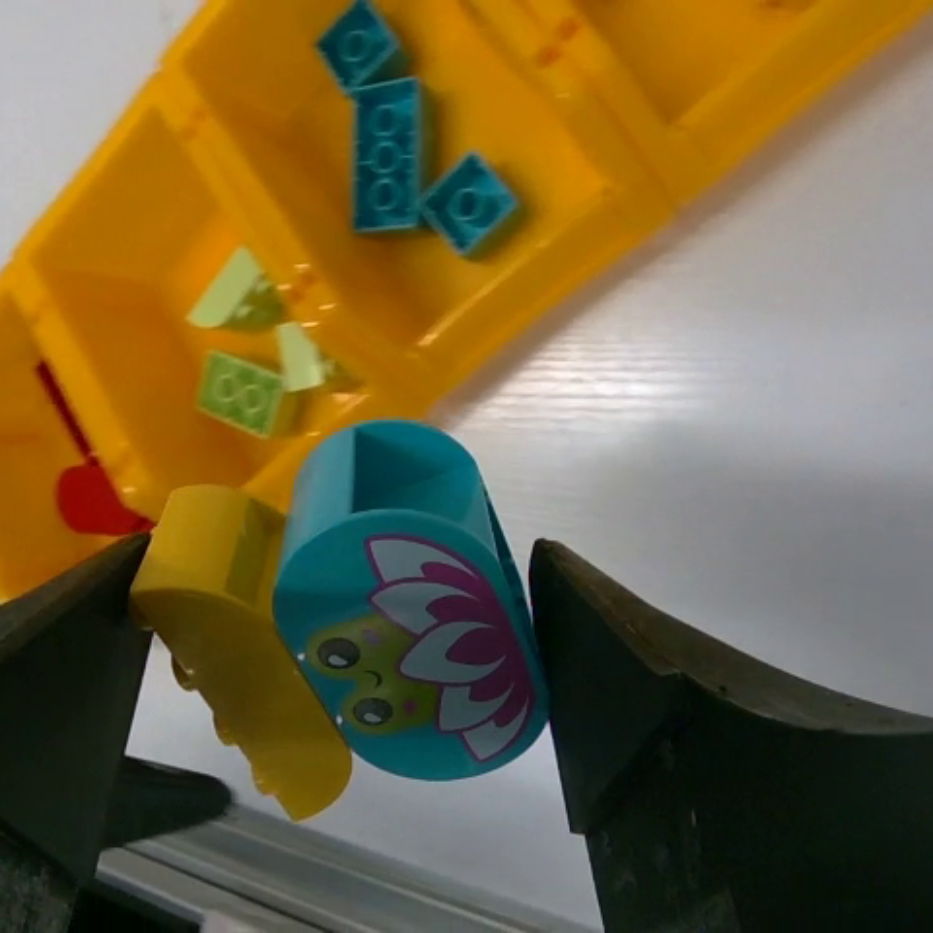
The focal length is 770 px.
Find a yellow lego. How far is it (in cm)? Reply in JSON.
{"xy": [230, 642], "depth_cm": 12.8}
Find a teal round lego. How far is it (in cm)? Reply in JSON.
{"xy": [405, 603], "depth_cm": 11.7}
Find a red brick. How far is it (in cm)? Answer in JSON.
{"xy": [94, 496], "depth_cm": 41.1}
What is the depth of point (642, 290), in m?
0.31
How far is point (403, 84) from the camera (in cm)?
32.5
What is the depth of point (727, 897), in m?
0.07
